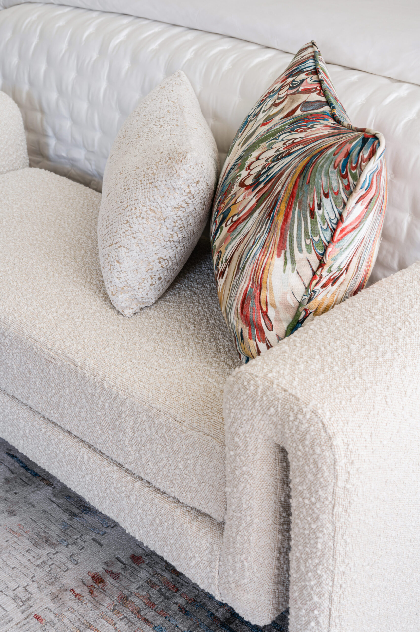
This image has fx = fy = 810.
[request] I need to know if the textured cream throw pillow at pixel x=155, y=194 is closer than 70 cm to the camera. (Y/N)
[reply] N
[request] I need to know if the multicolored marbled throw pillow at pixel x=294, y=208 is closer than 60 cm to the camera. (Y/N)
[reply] N
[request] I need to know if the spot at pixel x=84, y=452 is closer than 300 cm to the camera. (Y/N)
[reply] Y
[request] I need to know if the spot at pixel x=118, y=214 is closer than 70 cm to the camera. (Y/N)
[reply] N
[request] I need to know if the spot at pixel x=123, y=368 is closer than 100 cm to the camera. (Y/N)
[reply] N
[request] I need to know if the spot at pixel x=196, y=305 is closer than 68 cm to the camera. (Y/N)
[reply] N
